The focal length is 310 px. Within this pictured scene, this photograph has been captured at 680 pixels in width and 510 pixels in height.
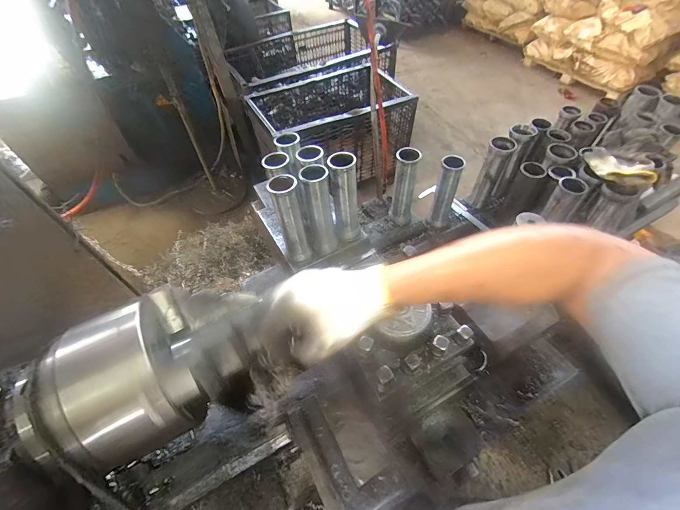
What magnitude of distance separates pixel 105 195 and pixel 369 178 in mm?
1683

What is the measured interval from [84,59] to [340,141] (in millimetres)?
1489

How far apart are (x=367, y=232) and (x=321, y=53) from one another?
218.0 centimetres

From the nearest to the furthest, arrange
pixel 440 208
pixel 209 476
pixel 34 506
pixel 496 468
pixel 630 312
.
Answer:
pixel 630 312, pixel 34 506, pixel 209 476, pixel 440 208, pixel 496 468

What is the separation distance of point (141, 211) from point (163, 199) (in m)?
0.148

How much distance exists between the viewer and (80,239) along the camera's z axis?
746 millimetres

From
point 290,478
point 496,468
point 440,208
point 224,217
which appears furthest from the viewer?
point 224,217

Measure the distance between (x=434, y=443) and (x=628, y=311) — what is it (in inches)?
13.72

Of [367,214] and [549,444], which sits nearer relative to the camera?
[367,214]

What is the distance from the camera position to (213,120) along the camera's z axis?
204.3cm

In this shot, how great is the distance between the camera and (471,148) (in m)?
2.350

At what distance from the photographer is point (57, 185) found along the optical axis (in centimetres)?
197.6

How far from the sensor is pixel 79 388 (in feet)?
1.184

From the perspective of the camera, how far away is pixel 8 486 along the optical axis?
1.102ft

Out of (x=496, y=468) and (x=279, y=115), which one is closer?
(x=496, y=468)

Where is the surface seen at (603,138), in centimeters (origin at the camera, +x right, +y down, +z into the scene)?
(58.8, -26.0, 69.6)

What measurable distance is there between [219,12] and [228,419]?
2368mm

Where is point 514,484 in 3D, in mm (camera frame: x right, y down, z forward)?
(636, 838, 1137)

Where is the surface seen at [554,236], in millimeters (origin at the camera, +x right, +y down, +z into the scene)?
(204, -17, 296)

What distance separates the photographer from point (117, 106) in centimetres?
181.8

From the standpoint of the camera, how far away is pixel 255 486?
1.804ft

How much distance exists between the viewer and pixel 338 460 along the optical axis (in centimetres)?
49.5
